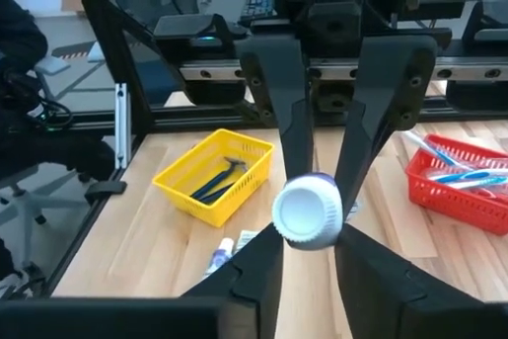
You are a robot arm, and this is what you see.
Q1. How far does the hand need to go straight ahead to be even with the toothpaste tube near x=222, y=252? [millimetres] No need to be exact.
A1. 234 millimetres

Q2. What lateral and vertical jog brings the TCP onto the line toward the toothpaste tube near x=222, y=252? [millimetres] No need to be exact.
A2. 86 millimetres to the left, then 162 millimetres down

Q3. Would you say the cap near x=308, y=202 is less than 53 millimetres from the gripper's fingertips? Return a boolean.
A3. True

